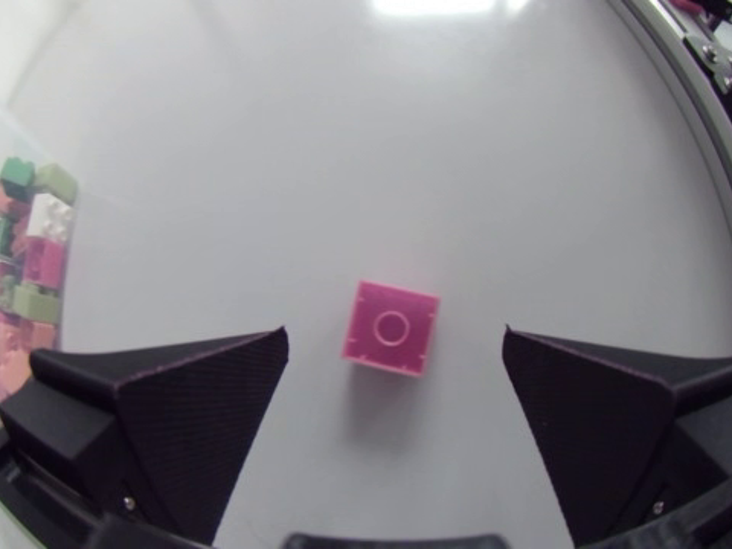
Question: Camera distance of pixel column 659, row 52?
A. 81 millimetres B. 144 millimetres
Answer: B.

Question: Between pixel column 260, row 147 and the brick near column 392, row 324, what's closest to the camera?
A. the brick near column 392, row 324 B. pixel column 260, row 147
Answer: A.

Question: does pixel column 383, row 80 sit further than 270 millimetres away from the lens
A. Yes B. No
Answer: B.

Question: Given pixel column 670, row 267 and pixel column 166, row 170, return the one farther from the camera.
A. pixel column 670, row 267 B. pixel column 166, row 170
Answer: B.

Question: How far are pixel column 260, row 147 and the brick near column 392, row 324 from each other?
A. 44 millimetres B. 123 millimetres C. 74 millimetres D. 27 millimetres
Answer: B.

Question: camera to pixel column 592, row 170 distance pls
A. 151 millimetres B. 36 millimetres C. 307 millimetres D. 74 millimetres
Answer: A.

